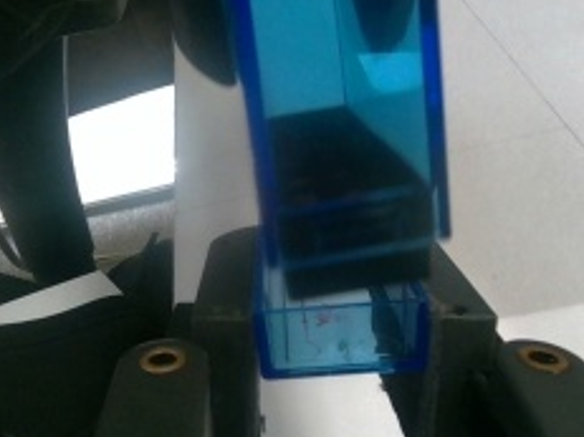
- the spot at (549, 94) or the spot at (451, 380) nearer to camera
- the spot at (451, 380)
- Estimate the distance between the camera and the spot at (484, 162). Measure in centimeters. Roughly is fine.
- 27 cm
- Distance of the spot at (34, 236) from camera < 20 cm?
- no
